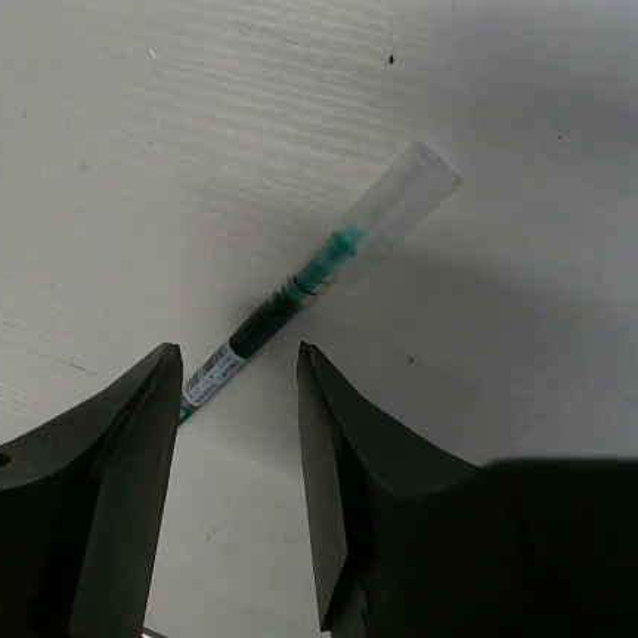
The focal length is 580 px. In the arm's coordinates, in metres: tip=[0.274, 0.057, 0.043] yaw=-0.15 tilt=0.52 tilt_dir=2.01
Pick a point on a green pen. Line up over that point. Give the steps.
Green pen: at (309, 282)
Spot straight below the gripper: (271, 307)
Error right in the image: about 0.011 m
Error up in the image: about 0.010 m
Image right, in the arm's axes = (cos(yaw), sin(yaw)) = (cos(-0.15), sin(-0.15)) = (0.989, -0.149)
Image up, in the arm's axes = (-sin(yaw), cos(yaw)) = (0.149, 0.989)
Move = error right * image right + error up * image up = 0.011 * (0.989, -0.149) + 0.010 * (0.149, 0.989) = (0.012, 0.008) m
Target = tip + move = (0.274, 0.057) + (0.012, 0.008) = (0.286, 0.065) m
Distance to move = sqrt(0.012^2 + 0.008^2) = 0.014 m
Lined up before moving (within 0.02 m)? 0.014 < 0.02, so yes
